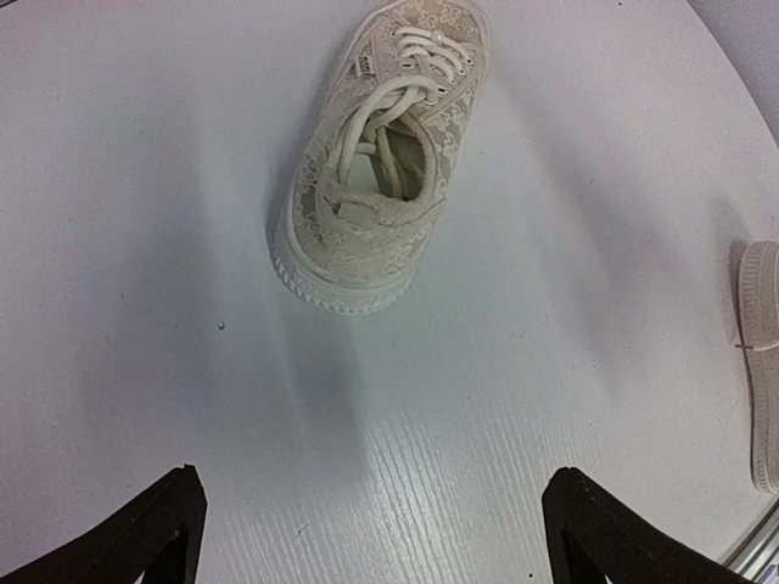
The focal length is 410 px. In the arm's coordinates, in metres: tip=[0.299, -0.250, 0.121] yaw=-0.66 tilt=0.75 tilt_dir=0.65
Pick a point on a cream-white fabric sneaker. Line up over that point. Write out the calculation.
Cream-white fabric sneaker: pixel (366, 200)
Where the gripper would land: (328, 442)
Gap right in the image: about 0.003 m
Gap up in the image: about 0.095 m
Image right, in the arm's axes = (cos(yaw), sin(yaw)) = (cos(-0.66), sin(-0.66)) = (0.790, -0.613)
Image up, in the arm's axes = (-sin(yaw), cos(yaw)) = (0.613, 0.790)
Move = gap right * image right + gap up * image up = 0.003 * (0.790, -0.613) + 0.095 * (0.613, 0.790) = (0.061, 0.073) m
Target = tip + move = (0.299, -0.250) + (0.061, 0.073) = (0.360, -0.177) m
Distance to move = sqrt(0.061^2 + 0.073^2) = 0.095 m
Lined up already (within 0.02 m)? 0.095 >= 0.02, so no
